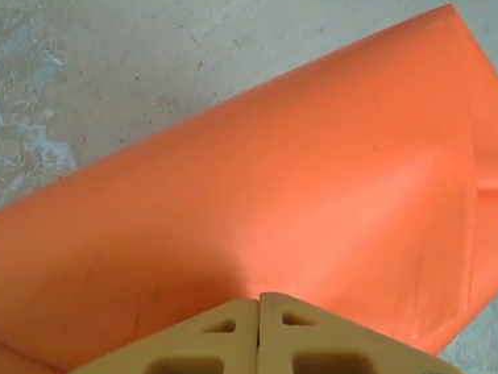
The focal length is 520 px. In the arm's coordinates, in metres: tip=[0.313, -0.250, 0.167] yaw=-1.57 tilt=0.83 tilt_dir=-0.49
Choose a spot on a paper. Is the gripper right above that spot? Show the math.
Paper: pixel (297, 200)
Spot straight below the gripper: (96, 284)
Error right in the picture ≈ 0.007 m
Error up in the picture ≈ 0.022 m
Picture right, in the arm's axes = (cos(yaw), sin(yaw)) = (cos(-1.57), sin(-1.57)) = (0.001, -1.000)
Picture up, in the arm's axes = (-sin(yaw), cos(yaw)) = (1.000, 0.001)
Move = error right × picture right + error up × picture up = 0.007 × (0.001, -1.000) + 0.022 × (1.000, 0.001) = (0.022, -0.007) m
Target = tip + move = (0.313, -0.250) + (0.022, -0.007) = (0.335, -0.257) m
Length of the move = √(0.022² + (-0.007)²) = 0.023 m
Lined up (within 0.02 m)? 0.023 ≥ 0.02, so no
